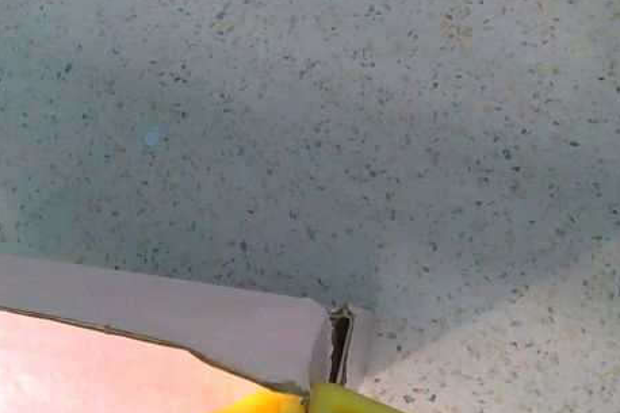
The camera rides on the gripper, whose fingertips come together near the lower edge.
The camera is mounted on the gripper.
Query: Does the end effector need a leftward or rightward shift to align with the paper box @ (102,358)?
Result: left
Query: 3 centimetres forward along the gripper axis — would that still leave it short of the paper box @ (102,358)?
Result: no
